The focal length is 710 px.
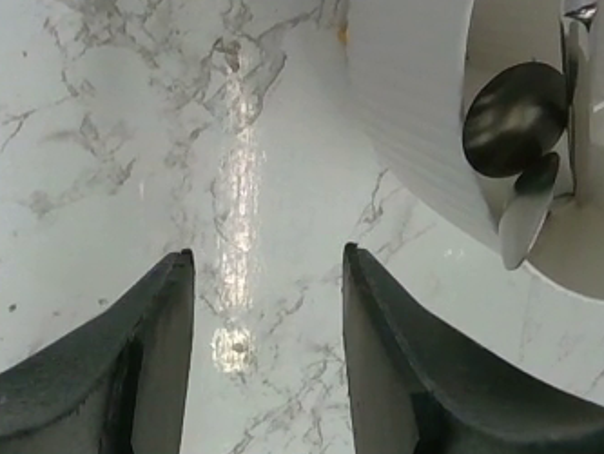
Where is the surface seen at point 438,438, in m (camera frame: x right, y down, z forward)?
(0.013, 0.020, 0.069)

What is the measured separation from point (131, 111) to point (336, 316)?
0.390ft

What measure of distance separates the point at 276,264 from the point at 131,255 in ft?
0.184

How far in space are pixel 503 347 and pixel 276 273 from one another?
120 millimetres

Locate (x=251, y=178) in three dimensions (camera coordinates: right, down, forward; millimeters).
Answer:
(-19, -18, 262)

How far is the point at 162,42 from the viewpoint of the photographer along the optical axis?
23.4 centimetres

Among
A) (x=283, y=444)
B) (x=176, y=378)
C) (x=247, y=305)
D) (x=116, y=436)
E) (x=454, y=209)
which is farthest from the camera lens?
(x=283, y=444)

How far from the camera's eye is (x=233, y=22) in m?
0.240

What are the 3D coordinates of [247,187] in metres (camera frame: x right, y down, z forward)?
(-0.020, -0.015, 0.263)

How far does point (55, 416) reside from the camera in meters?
0.067

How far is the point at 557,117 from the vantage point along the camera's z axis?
0.174 metres

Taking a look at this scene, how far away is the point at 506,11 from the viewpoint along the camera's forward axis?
8.61 inches

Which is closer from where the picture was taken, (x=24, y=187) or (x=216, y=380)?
(x=24, y=187)

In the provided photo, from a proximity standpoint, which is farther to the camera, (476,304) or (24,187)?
(476,304)

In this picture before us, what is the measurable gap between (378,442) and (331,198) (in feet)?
0.585

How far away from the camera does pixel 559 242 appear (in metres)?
0.220

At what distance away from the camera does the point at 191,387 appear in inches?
11.16

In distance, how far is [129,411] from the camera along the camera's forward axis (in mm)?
81

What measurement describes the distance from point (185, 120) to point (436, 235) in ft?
0.383

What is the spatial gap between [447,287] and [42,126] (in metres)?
0.178

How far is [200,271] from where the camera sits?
26.8 cm

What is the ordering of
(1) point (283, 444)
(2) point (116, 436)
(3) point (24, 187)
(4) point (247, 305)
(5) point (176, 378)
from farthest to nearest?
1. (1) point (283, 444)
2. (4) point (247, 305)
3. (3) point (24, 187)
4. (5) point (176, 378)
5. (2) point (116, 436)
